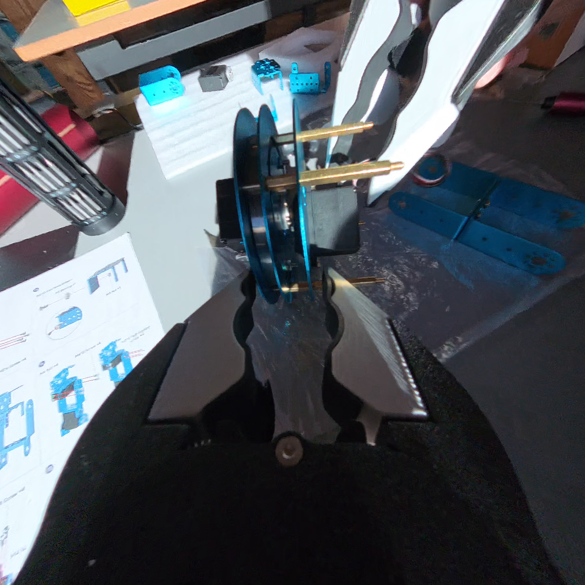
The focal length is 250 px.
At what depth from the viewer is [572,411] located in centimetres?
14.0

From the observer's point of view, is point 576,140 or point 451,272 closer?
point 451,272

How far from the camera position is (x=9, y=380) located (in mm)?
202

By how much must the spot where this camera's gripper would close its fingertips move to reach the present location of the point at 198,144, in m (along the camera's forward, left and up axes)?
(0.181, 0.128, 0.187)

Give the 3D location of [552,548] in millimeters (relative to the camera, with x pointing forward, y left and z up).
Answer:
(116, -123, -122)

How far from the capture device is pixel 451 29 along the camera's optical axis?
0.117 m

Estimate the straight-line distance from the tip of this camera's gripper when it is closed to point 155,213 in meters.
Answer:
0.219

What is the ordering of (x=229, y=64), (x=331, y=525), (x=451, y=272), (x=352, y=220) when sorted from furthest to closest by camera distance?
(x=229, y=64) > (x=451, y=272) > (x=352, y=220) > (x=331, y=525)

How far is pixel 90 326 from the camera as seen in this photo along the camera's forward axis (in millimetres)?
219

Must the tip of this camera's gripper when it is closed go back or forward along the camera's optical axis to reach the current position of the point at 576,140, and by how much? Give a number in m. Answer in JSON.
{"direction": "forward", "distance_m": 0.084}

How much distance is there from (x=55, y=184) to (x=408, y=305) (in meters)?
0.332

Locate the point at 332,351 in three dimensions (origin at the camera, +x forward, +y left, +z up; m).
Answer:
(0.080, -0.013, -0.019)

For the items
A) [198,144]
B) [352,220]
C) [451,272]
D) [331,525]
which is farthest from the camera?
[198,144]

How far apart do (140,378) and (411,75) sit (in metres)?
0.235

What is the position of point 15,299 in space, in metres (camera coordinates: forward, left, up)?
(0.244, 0.276, -0.007)

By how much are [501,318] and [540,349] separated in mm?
27

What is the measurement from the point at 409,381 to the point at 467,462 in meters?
0.021

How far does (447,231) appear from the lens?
0.670 ft

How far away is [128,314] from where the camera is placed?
220 millimetres

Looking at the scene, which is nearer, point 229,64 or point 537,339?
point 537,339

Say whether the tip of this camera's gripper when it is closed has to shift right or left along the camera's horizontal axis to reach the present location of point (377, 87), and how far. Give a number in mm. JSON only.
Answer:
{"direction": "right", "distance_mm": 56}

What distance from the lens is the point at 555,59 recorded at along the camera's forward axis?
289 millimetres

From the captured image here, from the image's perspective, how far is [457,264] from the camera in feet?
0.638

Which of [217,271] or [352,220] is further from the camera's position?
[217,271]

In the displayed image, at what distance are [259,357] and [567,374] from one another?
194 mm

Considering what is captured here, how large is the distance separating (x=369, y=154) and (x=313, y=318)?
7.85 inches

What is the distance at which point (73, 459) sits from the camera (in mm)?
54
